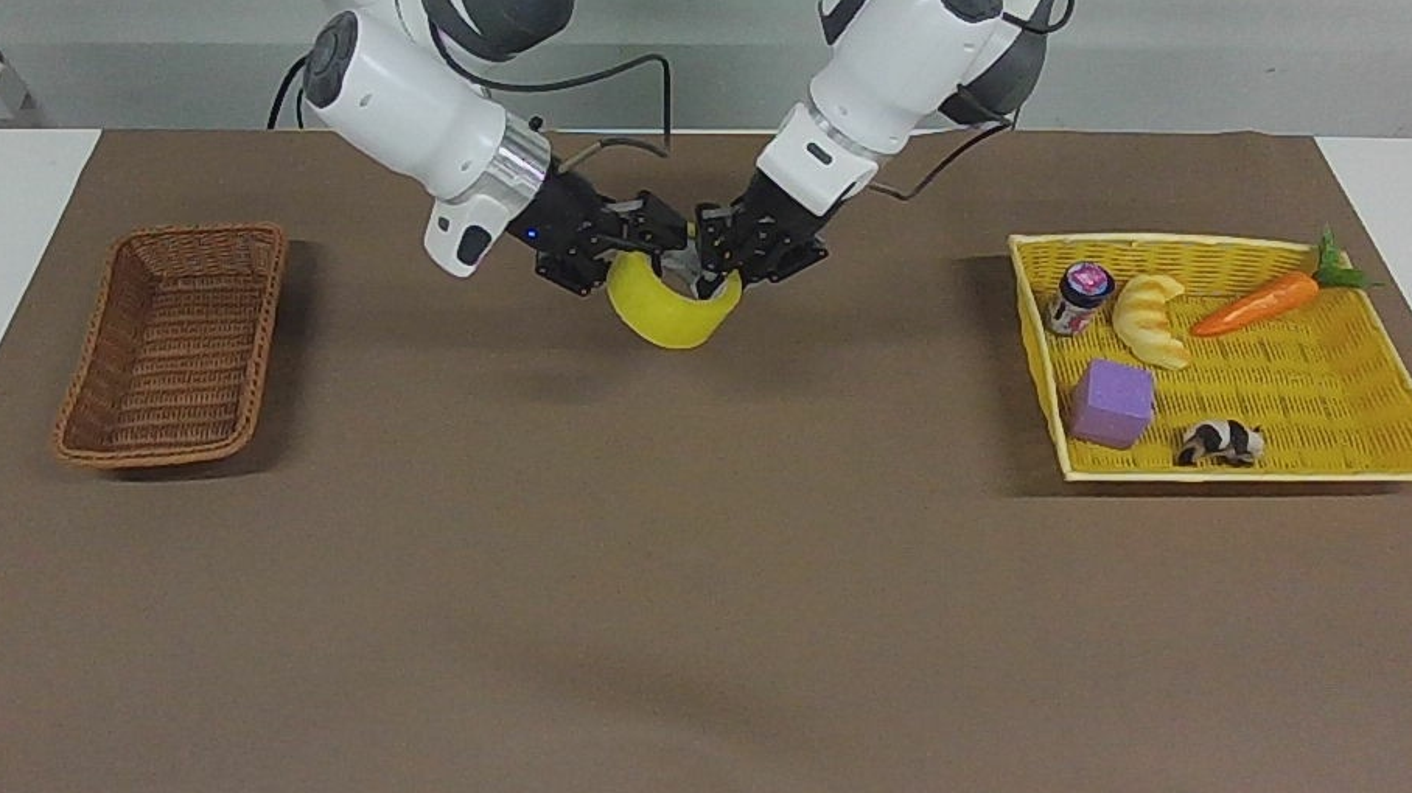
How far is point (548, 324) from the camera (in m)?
1.07
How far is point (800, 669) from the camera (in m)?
0.85
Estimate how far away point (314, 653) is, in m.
0.85
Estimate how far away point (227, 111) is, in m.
2.02
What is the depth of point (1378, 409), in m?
0.99
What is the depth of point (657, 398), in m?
1.01
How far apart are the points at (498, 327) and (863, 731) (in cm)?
55.1
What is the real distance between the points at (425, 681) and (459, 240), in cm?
39.8
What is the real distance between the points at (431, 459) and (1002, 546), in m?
0.57
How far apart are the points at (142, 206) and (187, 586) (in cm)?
51.0
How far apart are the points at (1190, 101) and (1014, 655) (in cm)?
163.5
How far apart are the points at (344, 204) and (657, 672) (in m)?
0.68
